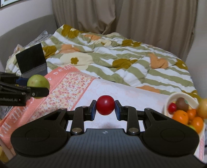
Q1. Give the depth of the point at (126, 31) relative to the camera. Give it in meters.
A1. Around 1.22 m.

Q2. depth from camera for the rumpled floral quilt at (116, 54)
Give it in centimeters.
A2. Around 87 cm.

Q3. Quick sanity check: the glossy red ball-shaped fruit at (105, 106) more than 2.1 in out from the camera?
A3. Yep.

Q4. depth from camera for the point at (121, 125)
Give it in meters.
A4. Around 0.23 m.

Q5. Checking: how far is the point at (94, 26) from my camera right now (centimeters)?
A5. Around 120 cm.

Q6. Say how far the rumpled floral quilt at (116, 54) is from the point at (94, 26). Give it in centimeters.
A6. Around 66 cm.

